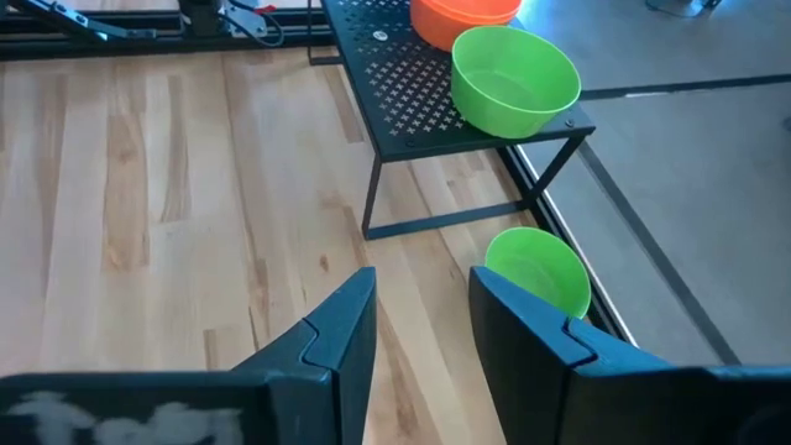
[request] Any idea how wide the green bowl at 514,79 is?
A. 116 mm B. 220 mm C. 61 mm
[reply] A
